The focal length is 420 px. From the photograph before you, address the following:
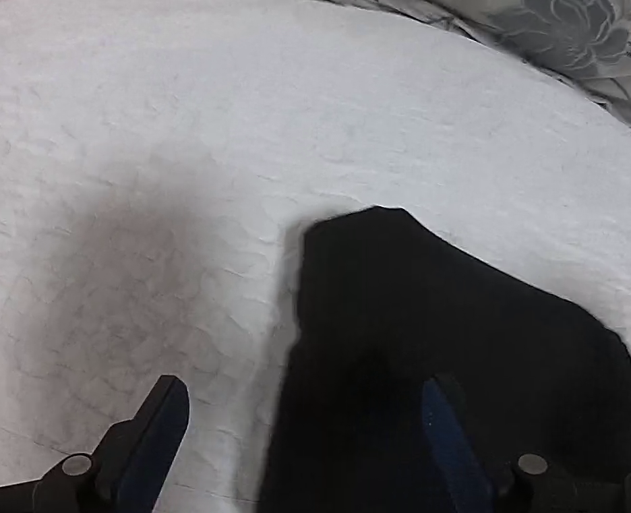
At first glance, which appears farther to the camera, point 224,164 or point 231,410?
point 224,164

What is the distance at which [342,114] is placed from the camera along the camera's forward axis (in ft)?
0.90

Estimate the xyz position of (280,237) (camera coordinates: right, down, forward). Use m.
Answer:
(-0.019, -0.010, 0.218)

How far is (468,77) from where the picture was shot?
338 millimetres

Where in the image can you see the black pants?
[445, 370]

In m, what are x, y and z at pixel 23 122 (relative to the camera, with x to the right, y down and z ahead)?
(-0.202, -0.096, 0.225)

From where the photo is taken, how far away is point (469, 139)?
0.29 m

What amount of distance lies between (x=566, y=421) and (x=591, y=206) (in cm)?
22.0

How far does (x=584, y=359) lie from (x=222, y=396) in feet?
0.58

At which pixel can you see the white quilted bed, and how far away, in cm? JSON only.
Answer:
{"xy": [122, 134], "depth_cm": 23.2}

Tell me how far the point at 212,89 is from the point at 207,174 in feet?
0.26

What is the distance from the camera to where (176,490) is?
15.5 cm

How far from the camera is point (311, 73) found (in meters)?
0.29

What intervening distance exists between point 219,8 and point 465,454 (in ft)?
1.26

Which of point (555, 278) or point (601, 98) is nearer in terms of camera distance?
point (555, 278)

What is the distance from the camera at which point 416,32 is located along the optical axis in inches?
14.48

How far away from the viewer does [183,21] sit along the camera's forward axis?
0.30 metres

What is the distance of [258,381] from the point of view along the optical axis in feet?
0.60

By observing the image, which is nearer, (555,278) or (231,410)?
(231,410)
